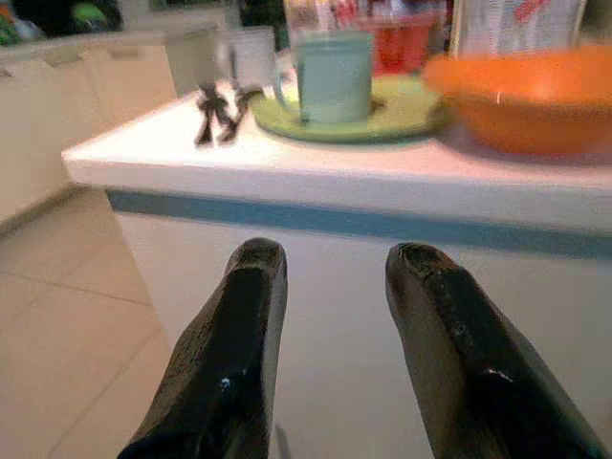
Compute the depth of pixel (514, 195) in camera coordinates.
A: 2.1 inches B: 0.9 inches C: 9.8 inches D: 4.5 inches
=> C
Please report the distance between the lens and pixel (254, 57).
A: 36.9 inches B: 21.9 inches
=> B
How far is pixel (203, 339) from me, looking through this camera?
A: 6.2 inches B: 3.9 inches C: 1.5 inches D: 2.4 inches
=> D
Guess how far pixel (137, 207) is from the lens.
A: 7.6 inches B: 72.0 inches C: 16.1 inches D: 34.1 inches
=> C
Is pixel (433, 150) farther from the camera than pixel (449, 202), or is it the other way around?
A: pixel (433, 150) B: pixel (449, 202)
=> A
How far from pixel (449, 202) is pixel (203, 339)?
A: 14.2 inches B: 4.0 inches C: 6.1 inches D: 9.3 inches
=> D
Find the depth of pixel (200, 253).
A: 25.9 inches B: 16.3 inches
=> B
What's the length of the vector from pixel (514, 195) to pixel (200, 253)?
A: 11.9 inches B: 23.6 inches
=> A
